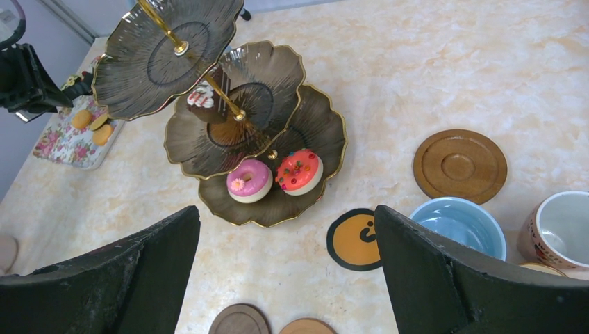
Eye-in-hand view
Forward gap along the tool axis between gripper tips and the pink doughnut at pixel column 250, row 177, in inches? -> 7.6 in.
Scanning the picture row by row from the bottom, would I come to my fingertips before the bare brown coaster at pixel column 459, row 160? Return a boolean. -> True.
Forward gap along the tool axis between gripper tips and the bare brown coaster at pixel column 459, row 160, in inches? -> 7.2 in.
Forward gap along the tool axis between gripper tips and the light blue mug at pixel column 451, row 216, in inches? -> 3.9 in.
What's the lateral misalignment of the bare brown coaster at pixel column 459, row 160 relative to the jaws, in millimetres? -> Right: 223 mm.
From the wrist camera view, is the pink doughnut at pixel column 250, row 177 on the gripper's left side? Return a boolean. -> True
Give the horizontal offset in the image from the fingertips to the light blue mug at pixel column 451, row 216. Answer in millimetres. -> Right: 184 mm.
